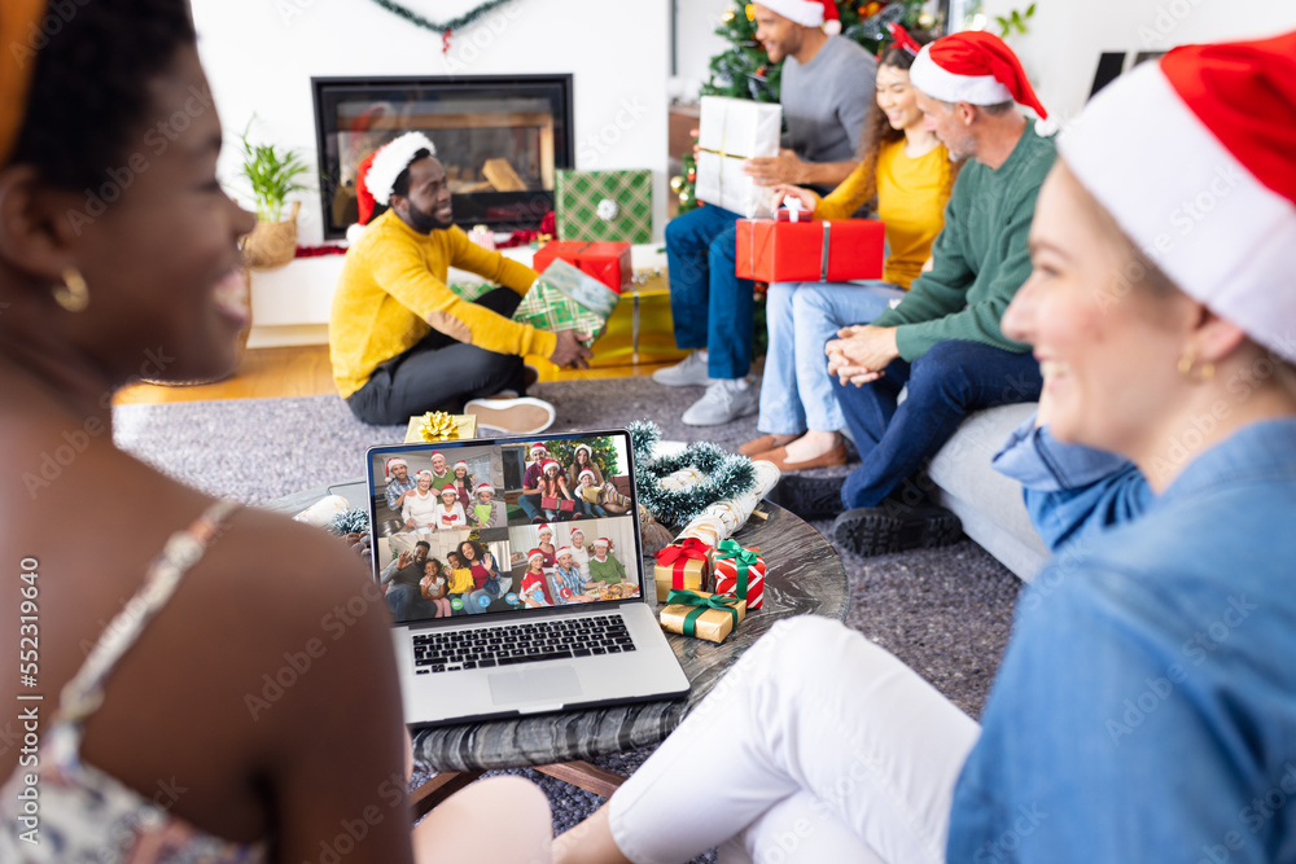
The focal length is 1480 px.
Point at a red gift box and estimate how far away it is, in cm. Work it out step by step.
Position in the image: (810, 250)
Endpoints: (736, 250), (884, 249)
Apparent size = √((884 − 736)² + (250 − 249)²) = 148 px
Actual size ≈ 33.2 cm
Depth = focal length × actual size / apparent size = 1480 × 33.2 / 148 = 332.0 cm
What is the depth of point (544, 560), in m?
2.019
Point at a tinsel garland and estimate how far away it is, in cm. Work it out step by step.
Position in the image: (692, 456)
Endpoints: (635, 466), (754, 485)
Apparent size = √((754 − 635)² + (485 − 466)²) = 121 px
Actual size ≈ 19.1 cm
Depth = focal length × actual size / apparent size = 1480 × 19.1 / 121 = 233.6 cm
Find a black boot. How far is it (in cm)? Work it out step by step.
Position in the image: (896, 529)
Endpoints: (832, 531), (962, 525)
Apparent size = √((962 − 832)² + (531 − 525)²) = 130 px
Actual size ≈ 25.5 cm
Depth = focal length × actual size / apparent size = 1480 × 25.5 / 130 = 290.3 cm
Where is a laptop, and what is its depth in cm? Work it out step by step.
Position in the image: (511, 580)
Endpoints: (386, 446), (630, 700)
Apparent size = √((630 − 386)² + (700 − 446)²) = 352 px
Actual size ≈ 47.6 cm
Depth = focal length × actual size / apparent size = 1480 × 47.6 / 352 = 200.1 cm
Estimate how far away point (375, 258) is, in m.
3.422
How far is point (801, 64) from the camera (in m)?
3.879
